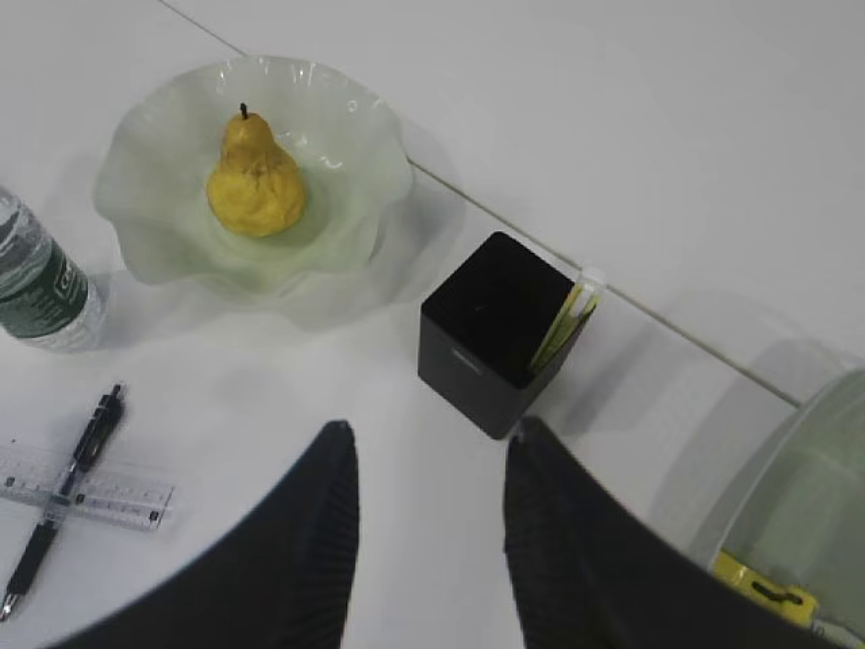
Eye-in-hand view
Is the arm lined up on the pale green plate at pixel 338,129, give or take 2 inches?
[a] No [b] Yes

a

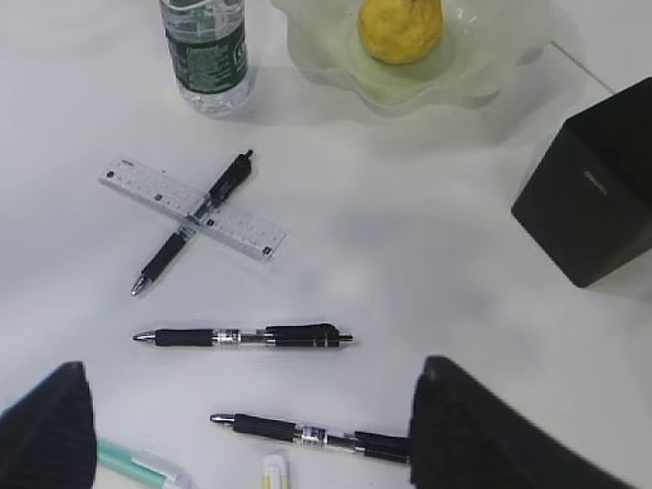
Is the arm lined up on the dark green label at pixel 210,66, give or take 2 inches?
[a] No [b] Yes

b

